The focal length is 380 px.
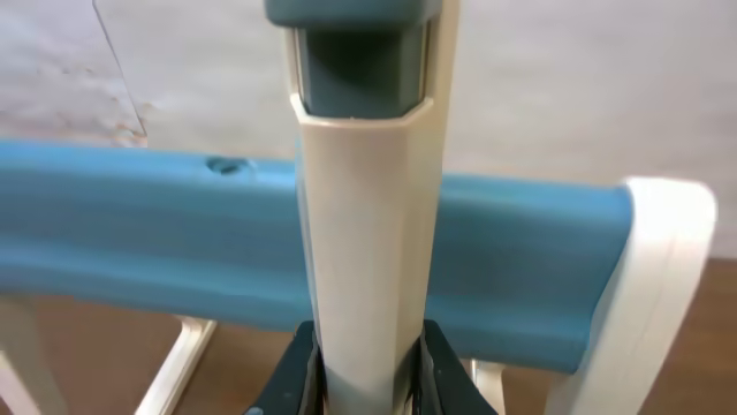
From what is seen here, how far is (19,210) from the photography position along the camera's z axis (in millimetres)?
151

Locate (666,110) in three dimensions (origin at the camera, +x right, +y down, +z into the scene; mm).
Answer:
(289, -96, 360)

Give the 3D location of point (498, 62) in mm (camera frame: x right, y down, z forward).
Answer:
(127, -141, 361)

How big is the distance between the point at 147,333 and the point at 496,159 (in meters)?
0.417

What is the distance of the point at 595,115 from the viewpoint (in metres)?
0.375

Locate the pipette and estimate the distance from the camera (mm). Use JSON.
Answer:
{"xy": [363, 232], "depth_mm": 61}

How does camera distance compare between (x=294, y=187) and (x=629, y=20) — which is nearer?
(x=294, y=187)

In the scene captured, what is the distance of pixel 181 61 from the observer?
1.354 ft

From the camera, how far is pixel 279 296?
14.6 centimetres

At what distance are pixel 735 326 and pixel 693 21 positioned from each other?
296 millimetres

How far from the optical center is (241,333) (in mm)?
386

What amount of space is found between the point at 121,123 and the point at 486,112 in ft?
1.456

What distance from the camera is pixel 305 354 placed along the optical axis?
0.076 metres

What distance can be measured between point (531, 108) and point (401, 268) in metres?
0.373

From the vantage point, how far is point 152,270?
0.498 ft

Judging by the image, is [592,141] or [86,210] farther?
[592,141]

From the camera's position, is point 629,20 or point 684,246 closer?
point 684,246

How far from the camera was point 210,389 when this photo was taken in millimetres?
344
